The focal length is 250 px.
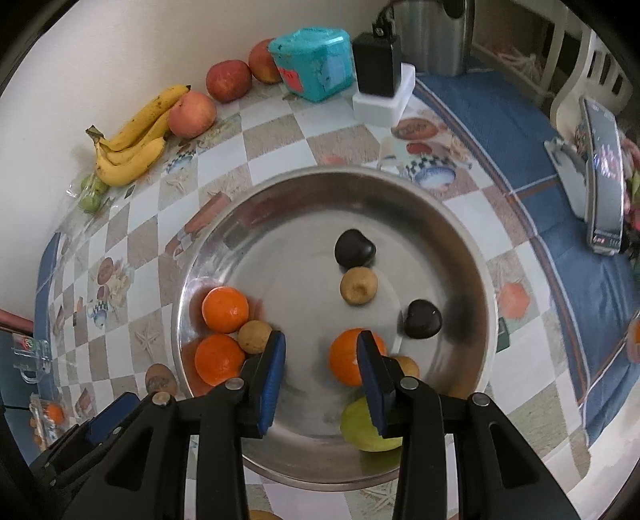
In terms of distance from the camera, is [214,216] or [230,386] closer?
[230,386]

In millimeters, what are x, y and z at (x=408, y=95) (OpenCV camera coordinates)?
(106, -211, 219)

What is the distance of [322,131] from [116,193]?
38.0cm

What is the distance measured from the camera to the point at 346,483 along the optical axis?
11.5 centimetres

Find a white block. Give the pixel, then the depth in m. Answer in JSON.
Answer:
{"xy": [379, 109], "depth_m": 0.204}

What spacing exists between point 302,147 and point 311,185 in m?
0.078

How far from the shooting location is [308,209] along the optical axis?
19.9cm

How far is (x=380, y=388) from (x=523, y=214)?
8.47 inches

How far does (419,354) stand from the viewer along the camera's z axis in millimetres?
158

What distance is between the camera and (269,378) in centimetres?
8.6

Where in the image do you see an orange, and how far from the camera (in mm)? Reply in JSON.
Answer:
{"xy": [344, 362], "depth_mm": 141}

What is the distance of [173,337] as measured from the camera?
16.8 centimetres

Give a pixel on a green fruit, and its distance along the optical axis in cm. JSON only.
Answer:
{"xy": [362, 432], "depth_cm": 12.6}

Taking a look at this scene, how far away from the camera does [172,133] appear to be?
0.311m

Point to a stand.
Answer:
(565, 175)

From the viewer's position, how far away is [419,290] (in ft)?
0.558

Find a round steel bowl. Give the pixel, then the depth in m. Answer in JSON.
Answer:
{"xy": [224, 248], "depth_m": 0.195}

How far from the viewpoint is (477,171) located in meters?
0.186

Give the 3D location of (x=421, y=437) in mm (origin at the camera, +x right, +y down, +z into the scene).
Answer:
(27, 42, 50)

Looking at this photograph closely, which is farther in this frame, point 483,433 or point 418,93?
point 418,93

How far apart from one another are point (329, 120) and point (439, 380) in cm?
27.5
